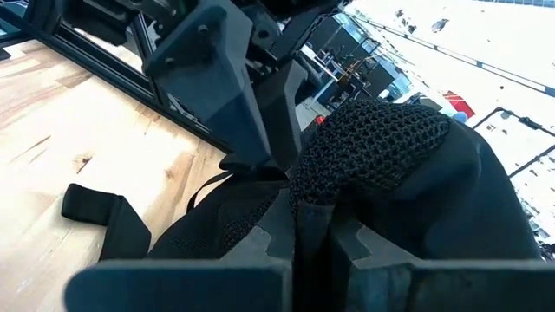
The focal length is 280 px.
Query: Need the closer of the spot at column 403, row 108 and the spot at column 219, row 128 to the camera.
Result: the spot at column 403, row 108
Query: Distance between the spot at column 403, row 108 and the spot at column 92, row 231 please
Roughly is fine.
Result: 33 cm
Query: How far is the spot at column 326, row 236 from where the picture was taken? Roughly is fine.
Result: 7 cm
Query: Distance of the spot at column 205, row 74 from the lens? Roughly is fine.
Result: 13 cm
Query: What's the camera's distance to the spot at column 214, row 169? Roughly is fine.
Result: 53 cm
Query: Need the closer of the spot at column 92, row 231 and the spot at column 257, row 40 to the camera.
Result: the spot at column 257, row 40
